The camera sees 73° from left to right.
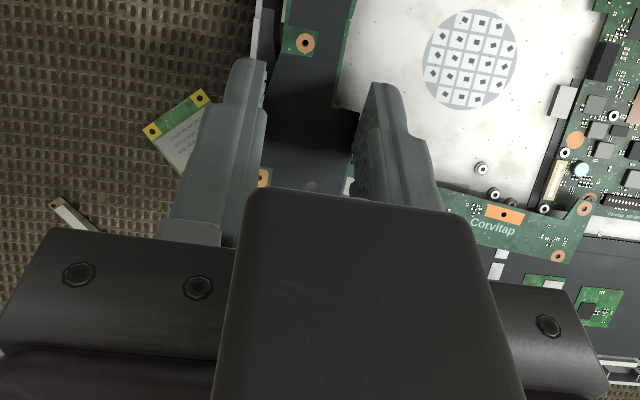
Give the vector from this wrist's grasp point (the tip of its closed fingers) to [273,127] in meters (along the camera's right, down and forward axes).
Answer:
(-0.014, 0.007, 0.004)

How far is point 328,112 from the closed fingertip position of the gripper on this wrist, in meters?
0.007

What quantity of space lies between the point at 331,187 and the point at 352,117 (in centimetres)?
2.8

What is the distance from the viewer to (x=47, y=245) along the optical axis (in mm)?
68

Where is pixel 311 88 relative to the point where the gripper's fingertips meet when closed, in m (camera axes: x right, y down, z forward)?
(0.000, -0.006, 0.000)

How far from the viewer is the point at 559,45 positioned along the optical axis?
166 mm

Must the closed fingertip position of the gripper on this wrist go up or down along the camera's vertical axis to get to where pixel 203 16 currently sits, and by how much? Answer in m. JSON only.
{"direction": "up", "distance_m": 0.035}

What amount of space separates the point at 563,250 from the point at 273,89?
14.1 centimetres

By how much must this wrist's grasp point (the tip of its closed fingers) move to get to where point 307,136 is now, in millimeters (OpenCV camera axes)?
(-2, 10, 6)

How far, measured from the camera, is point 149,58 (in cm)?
16.7

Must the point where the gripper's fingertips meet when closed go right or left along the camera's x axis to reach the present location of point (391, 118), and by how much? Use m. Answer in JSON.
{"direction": "right", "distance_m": 0.025}

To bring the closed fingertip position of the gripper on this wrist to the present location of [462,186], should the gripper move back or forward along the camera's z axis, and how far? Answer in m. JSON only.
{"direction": "forward", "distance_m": 0.030}

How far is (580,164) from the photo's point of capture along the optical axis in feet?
0.584

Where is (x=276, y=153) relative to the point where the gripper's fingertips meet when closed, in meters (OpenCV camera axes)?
(-0.014, 0.016, 0.008)

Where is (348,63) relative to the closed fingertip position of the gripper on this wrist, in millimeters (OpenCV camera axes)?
(13, -17, 8)

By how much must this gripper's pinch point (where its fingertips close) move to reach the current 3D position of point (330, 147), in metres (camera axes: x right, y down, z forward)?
(0.007, 0.014, 0.008)

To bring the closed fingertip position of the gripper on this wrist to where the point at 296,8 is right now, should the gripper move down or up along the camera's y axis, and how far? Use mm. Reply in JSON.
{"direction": "up", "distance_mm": 30}

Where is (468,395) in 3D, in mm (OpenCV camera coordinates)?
(14, 19, 42)

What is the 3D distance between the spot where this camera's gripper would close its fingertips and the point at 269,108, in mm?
16

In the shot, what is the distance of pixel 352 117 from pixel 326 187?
2.9 cm
